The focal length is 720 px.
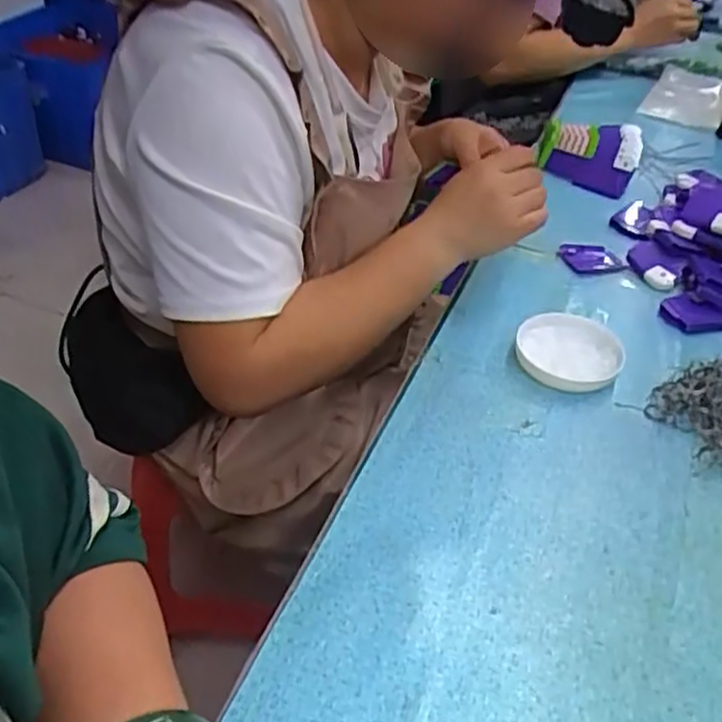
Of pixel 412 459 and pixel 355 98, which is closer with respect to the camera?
pixel 412 459

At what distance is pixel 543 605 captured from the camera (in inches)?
17.97

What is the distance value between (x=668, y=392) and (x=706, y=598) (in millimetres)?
184

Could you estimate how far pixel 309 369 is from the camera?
2.047 ft

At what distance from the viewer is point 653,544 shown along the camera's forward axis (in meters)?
0.498

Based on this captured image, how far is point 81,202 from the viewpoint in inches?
88.54

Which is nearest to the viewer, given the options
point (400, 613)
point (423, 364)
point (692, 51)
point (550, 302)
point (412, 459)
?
point (400, 613)

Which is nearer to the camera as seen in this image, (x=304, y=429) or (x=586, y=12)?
(x=586, y=12)

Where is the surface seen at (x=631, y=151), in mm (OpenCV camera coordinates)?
(328, -254, 872)

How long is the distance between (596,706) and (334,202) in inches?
18.20

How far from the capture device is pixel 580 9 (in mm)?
584

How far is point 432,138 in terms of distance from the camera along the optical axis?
0.795m

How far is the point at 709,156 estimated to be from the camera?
1.015 metres

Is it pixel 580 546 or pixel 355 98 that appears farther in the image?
pixel 355 98

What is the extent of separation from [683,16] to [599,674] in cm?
116.0

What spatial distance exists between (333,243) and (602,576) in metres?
0.380

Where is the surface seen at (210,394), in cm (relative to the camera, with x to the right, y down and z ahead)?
(-13.2, 2.9, 63.1)

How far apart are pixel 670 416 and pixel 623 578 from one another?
0.555ft

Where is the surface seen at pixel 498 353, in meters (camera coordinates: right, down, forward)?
(0.124, -0.007, 0.648)

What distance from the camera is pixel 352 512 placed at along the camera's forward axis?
19.92 inches

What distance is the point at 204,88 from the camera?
52.9 cm

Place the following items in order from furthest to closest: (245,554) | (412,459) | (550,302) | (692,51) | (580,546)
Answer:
1. (692,51)
2. (245,554)
3. (550,302)
4. (412,459)
5. (580,546)

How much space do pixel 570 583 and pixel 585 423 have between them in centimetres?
15.6
